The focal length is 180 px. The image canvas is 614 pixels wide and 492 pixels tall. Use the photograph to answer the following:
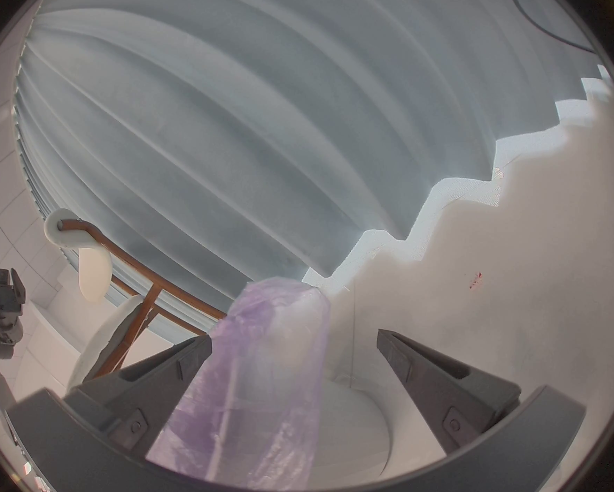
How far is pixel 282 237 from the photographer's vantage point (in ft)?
1.34

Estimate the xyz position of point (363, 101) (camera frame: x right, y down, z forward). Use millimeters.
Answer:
(103, -253, 264)

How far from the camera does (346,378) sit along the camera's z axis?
282mm

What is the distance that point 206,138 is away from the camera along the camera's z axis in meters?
0.31

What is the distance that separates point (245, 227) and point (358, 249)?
31.4 cm

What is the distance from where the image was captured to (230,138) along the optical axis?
32.2cm

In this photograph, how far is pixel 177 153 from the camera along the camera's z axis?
11.64 inches

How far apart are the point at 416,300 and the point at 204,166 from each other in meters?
0.48

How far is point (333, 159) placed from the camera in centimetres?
27.9

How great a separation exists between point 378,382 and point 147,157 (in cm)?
73.2

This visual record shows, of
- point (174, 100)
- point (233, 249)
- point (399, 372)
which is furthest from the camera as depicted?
point (233, 249)

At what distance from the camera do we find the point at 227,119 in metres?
0.31

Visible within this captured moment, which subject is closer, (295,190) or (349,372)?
(349,372)

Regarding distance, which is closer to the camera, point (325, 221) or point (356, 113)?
point (356, 113)

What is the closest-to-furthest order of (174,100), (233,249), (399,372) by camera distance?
1. (399,372)
2. (174,100)
3. (233,249)

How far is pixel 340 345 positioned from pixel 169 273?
0.65 metres

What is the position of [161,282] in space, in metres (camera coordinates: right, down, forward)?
(-0.403, 0.101, 0.408)

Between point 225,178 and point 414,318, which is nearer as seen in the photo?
point 414,318

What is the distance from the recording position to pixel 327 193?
0.41 meters

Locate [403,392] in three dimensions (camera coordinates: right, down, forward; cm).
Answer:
(14.1, 20.6, 19.6)

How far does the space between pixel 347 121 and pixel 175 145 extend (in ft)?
1.12

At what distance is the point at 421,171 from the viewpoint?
1.102 feet

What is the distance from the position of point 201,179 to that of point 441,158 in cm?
49.3
